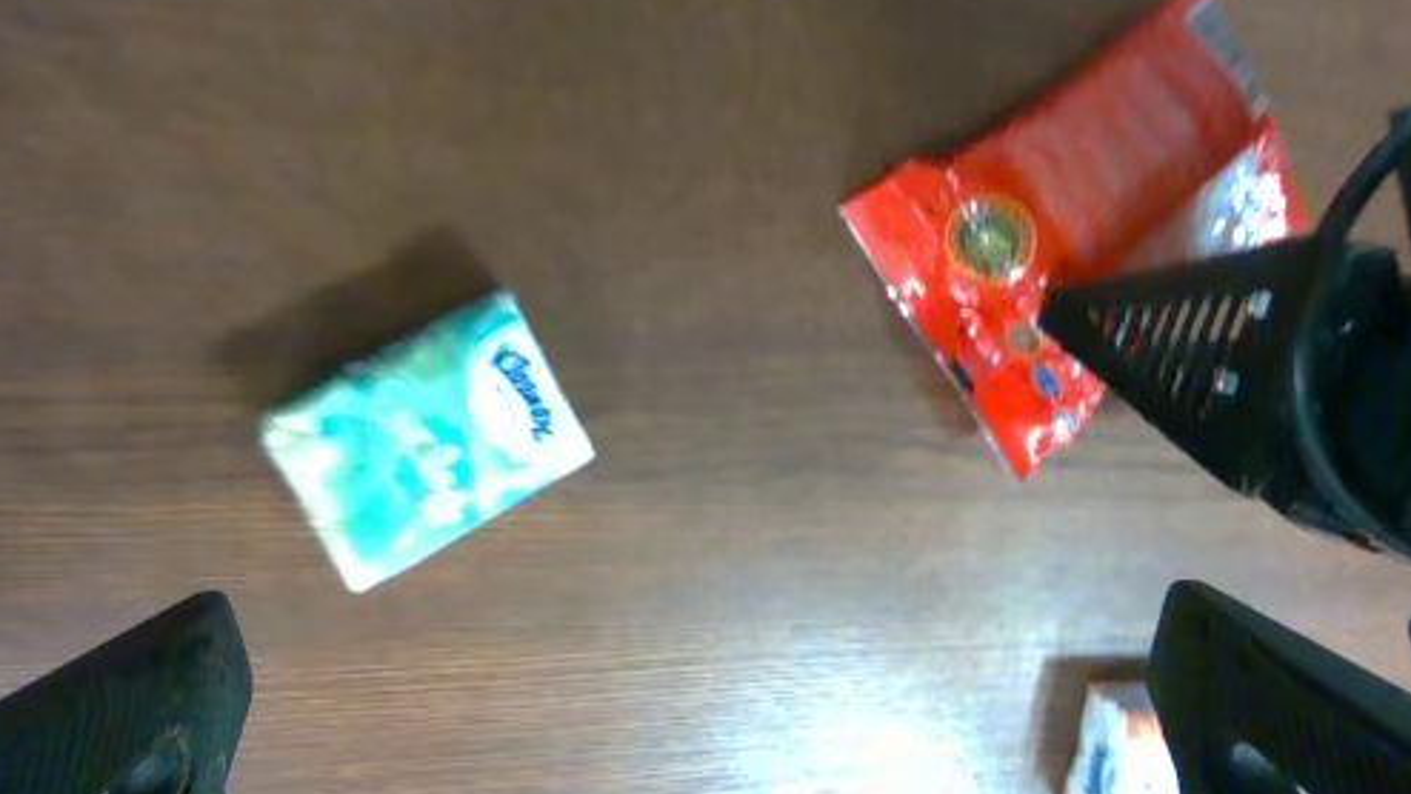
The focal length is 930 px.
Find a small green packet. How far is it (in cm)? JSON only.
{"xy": [438, 429], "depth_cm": 24.5}
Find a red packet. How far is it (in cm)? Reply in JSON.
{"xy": [1132, 178], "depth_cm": 30.2}
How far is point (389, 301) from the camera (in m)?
0.268
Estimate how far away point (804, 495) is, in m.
0.312
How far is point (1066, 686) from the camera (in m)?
0.352
